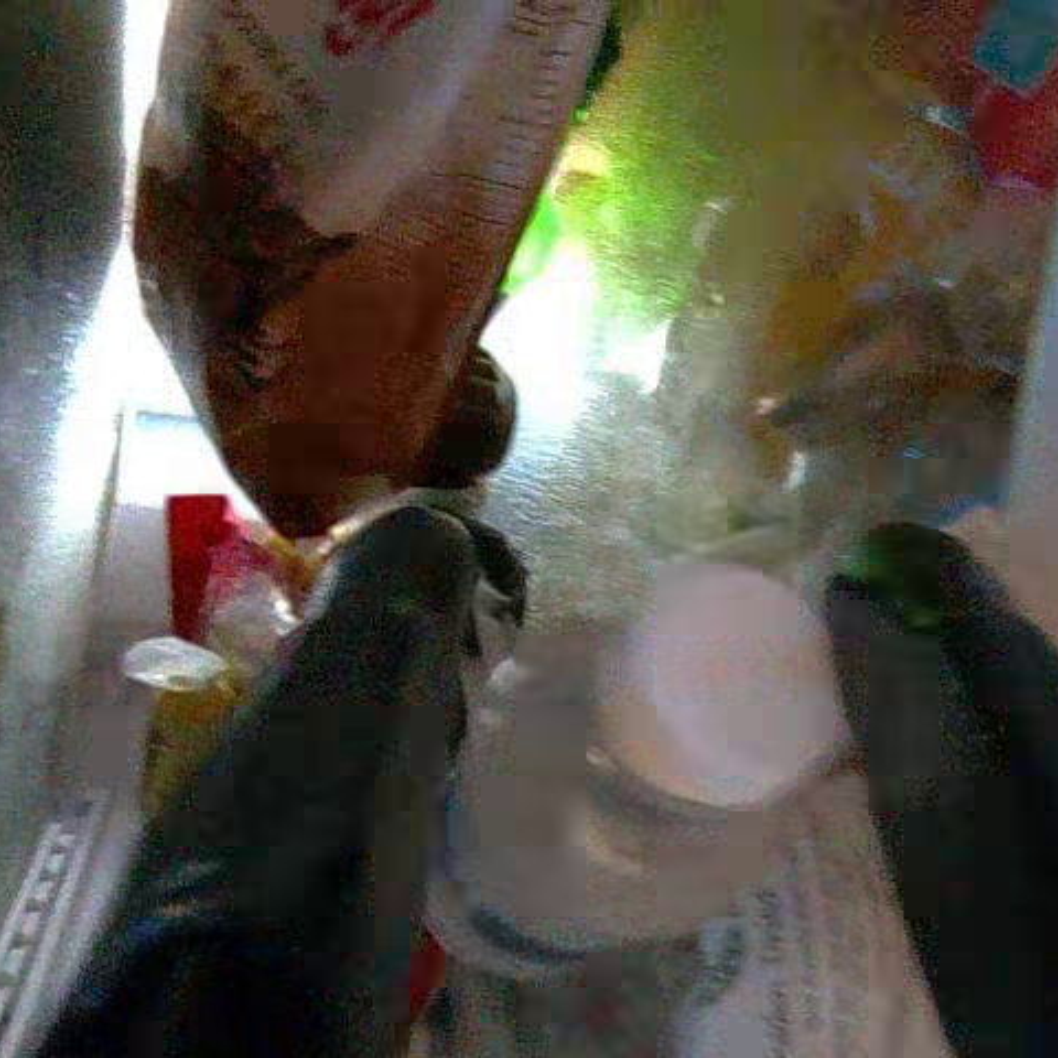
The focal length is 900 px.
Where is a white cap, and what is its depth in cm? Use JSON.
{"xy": [721, 710], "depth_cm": 9.5}
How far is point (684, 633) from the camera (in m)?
0.10
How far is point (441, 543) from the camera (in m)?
0.09
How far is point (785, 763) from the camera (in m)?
0.09
